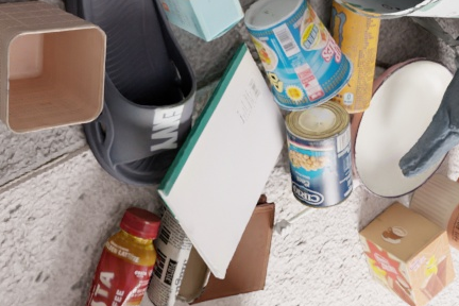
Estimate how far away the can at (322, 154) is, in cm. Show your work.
Opposite edges: (317, 105), (324, 207)
True size ≈ 12.1 cm
Size in pixels = √((324 − 317)² + (207 − 105)²) = 102 px
Focal length ≈ 970 px
Distance from the camera = focal length × true size / size in pixels = 970 × 12.1 / 102 = 115.1 cm
